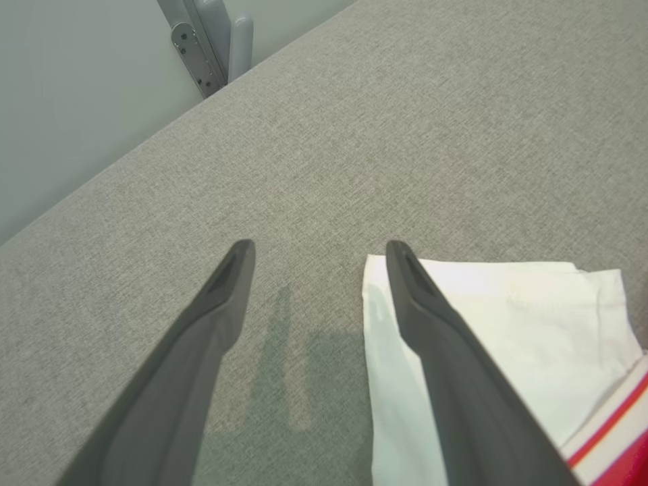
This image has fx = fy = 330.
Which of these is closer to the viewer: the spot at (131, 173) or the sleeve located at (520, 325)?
Of the spot at (131, 173) and the sleeve located at (520, 325), the lower depth value goes to the sleeve located at (520, 325).
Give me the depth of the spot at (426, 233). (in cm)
The camera sees the spot at (426, 233) at a depth of 18.8 centimetres.
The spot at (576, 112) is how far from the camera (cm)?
In camera coordinates, the spot at (576, 112) has a depth of 21.3 centimetres.
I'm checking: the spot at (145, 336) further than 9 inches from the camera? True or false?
false
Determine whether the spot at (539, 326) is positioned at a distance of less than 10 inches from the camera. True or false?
true
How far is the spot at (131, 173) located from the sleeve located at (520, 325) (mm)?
The direct distance between the spot at (131, 173) and the sleeve located at (520, 325) works out to 255 millimetres.
